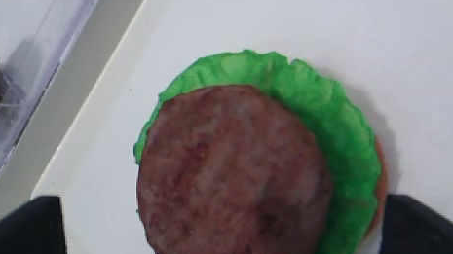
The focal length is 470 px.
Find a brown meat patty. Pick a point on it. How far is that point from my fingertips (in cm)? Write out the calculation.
Where the fingertips would meet: pixel (222, 225), depth ≈ 12.2 cm
Brown meat patty: pixel (235, 187), depth ≈ 19.0 cm
Forward = object depth − fingertip depth = 19.0 − 12.2 = 6.8 cm
Right of the fingertips ≈ 0.5 cm
Down from the fingertips ≈ -0.1 cm
Total distance = √(forward² + right² + down²) = √(6.8² + 0.5² + (-0.1)²) = 6.8 cm
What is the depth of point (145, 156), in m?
0.214
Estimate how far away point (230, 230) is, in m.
0.192
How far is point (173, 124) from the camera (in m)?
0.204
